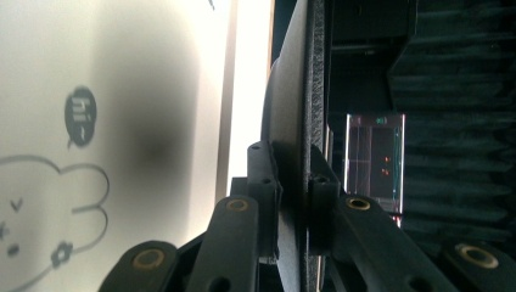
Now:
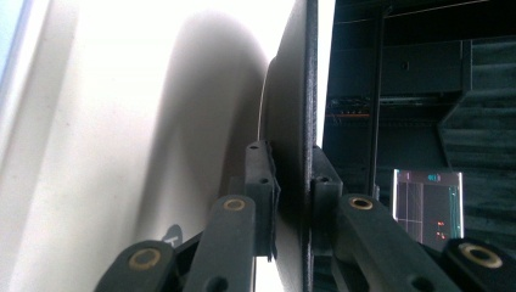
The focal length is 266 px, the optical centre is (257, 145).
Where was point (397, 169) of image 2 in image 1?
[349, 114]
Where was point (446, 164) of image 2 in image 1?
[391, 108]
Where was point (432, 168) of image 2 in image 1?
[380, 112]
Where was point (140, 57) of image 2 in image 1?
out of view
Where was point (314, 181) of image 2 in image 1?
on the gripper
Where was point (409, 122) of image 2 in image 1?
[361, 70]
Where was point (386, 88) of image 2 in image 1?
[339, 34]
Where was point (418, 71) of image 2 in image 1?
[369, 15]
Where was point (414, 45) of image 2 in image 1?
out of view
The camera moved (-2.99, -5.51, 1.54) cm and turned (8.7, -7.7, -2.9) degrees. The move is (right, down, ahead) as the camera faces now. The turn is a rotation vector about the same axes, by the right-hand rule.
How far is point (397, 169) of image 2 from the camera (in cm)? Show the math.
In image 1: (349, 114)
Lens distortion: small
Corrected for the turn = (349, 114) rotated by (-8.7, 7.7, 2.9) degrees = (391, 160)
Shift in y = 160 − 169 = -9 px, too small to triangulate
Estimated depth ≈ 159.1 cm
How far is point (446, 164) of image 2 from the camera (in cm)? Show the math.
In image 1: (391, 108)
Lens distortion: small
Corrected for the turn = (391, 108) rotated by (-8.7, 7.7, 2.9) degrees = (439, 156)
Shift in y = 156 − 164 = -8 px, too small to triangulate
Estimated depth ≈ 154.7 cm
